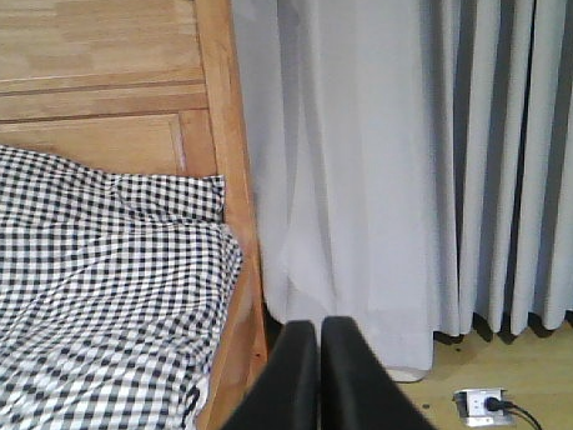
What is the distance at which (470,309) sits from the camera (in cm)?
162.2

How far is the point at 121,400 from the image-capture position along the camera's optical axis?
720 mm

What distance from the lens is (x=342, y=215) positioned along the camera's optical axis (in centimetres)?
137.8

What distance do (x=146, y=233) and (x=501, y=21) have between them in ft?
2.989

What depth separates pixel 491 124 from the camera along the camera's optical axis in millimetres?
1475

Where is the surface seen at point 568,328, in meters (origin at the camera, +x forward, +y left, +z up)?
(1.692, -0.780, -0.312)

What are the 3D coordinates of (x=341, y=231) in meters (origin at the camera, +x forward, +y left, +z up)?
(1.383, -0.124, -0.038)

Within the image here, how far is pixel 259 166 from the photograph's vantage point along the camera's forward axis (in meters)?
1.403

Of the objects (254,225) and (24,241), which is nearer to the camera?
(24,241)

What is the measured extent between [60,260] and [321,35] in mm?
666

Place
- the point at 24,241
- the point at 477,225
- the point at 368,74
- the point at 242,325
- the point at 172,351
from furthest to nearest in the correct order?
the point at 477,225
the point at 368,74
the point at 242,325
the point at 24,241
the point at 172,351

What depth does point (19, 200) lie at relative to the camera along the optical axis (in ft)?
3.854

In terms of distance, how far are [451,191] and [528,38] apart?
387mm

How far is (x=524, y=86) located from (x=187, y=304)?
3.014ft

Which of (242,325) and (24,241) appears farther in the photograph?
(242,325)

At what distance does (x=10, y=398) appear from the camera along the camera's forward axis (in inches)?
29.37

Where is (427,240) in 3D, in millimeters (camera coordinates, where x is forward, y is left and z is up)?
(1417, -326, -59)

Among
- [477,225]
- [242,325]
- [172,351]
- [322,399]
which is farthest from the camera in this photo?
[477,225]

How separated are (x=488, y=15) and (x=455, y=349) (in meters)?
0.856

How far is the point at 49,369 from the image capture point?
790 mm

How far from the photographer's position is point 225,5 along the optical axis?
1.188 m

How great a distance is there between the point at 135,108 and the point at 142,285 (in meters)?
0.414

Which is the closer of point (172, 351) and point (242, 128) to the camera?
point (172, 351)
